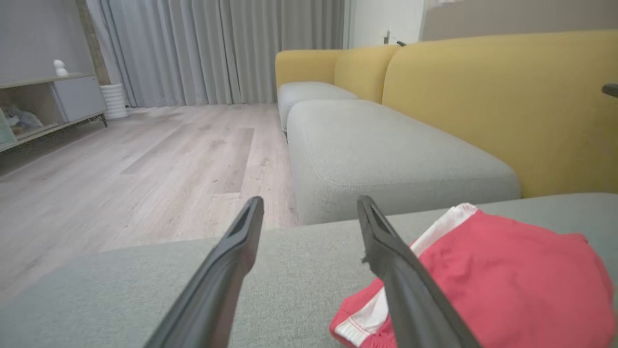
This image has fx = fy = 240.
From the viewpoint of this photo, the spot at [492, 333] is 16.5 cm away.
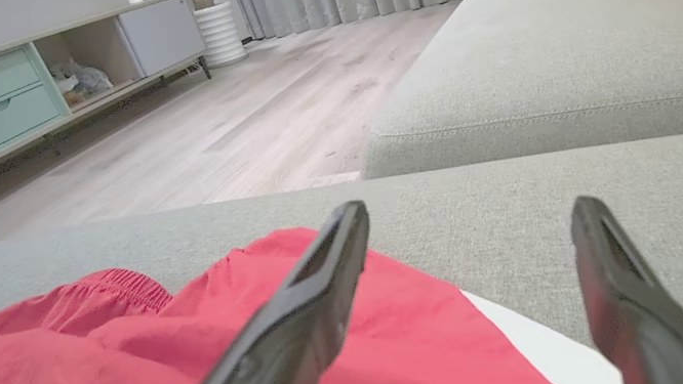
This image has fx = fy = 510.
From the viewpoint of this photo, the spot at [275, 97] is 237.4 cm away.
